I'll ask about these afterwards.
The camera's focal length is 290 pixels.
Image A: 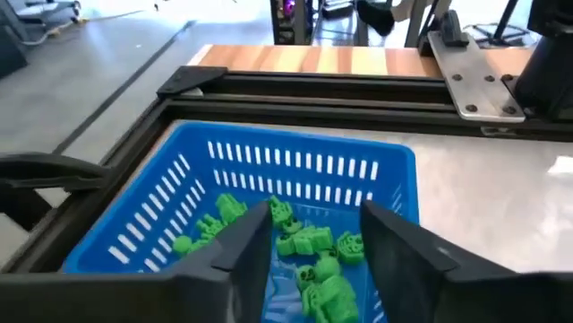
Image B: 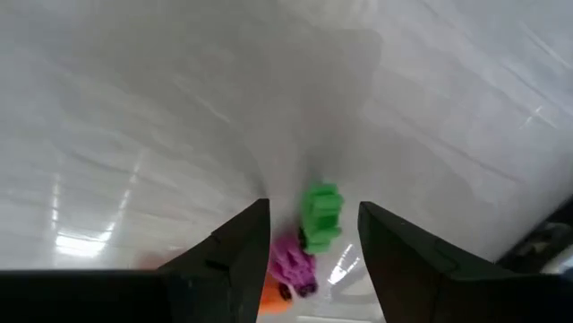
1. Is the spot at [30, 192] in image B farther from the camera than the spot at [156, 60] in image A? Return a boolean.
false
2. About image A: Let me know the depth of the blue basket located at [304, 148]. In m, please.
~0.187 metres
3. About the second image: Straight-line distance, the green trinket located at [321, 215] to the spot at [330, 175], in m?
~0.016 metres
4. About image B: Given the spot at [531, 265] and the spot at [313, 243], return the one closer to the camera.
the spot at [313, 243]
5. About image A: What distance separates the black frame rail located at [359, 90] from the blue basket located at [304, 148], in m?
~0.163 metres
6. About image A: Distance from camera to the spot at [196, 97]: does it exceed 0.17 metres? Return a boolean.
true
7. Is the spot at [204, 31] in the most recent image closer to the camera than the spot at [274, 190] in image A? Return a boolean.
true
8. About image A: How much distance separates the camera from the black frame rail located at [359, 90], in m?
~0.318 metres
